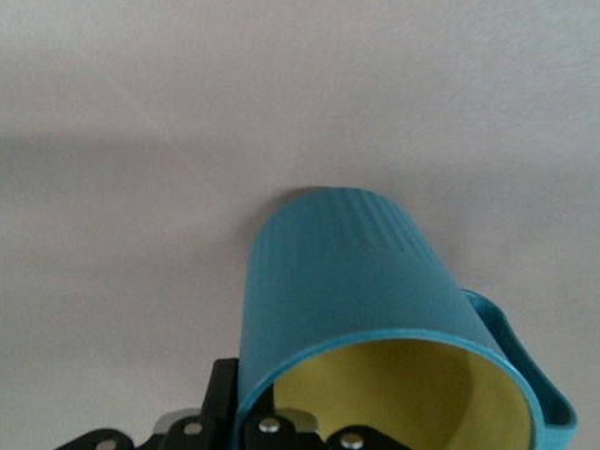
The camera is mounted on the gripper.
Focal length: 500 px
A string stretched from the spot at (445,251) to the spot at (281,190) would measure 0.077 meters.
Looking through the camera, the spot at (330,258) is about 0.159 meters away.
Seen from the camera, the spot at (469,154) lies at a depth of 0.213 meters.
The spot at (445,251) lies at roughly 0.222 meters from the camera.
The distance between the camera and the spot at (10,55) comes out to 0.205 meters.
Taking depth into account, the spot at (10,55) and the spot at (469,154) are 0.202 meters apart.
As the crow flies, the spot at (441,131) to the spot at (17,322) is 0.220 meters.
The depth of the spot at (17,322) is 0.239 meters.
